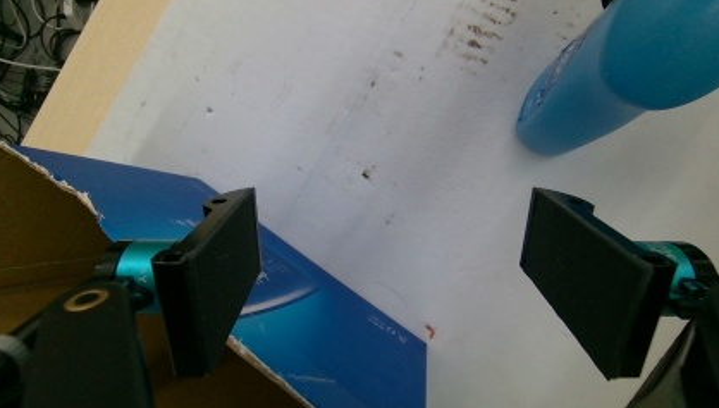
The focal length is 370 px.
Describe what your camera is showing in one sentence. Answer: My two black gripper fingers are open above a marked white surface, with an open blue cardboard box at the lower left and a blue bottle at the upper right.
What's the depth of the bottle @ (614, 74) in this frame? No need to be exact. Write numbers in words. Answer: one hundred forty-five millimetres
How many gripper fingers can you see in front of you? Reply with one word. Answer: Two
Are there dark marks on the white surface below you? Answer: Yes, there are several.
